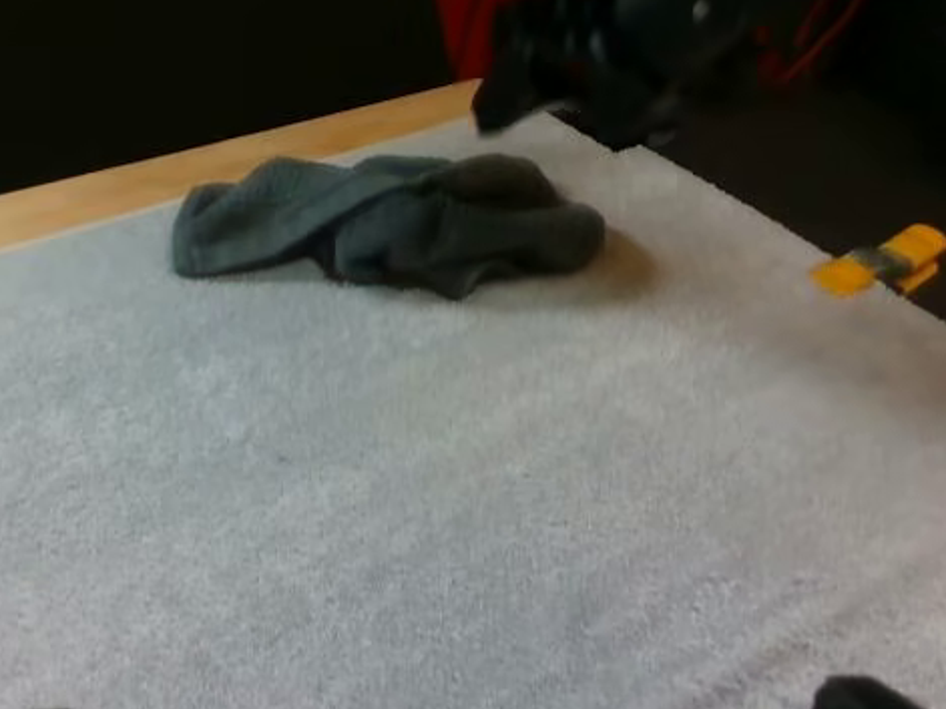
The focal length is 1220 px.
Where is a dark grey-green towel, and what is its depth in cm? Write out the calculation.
Location: (521, 233)
Edges: (173, 232), (602, 224)
Size in the image = √((602 - 173)² + (232 - 224)²) = 429 px
True size ≈ 22.9 cm
Depth = focal length · true size / size in the image = 1220 · 22.9 / 429 = 65.1 cm
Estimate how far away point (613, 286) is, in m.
0.64
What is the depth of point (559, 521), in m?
0.51
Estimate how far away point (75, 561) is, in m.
0.46
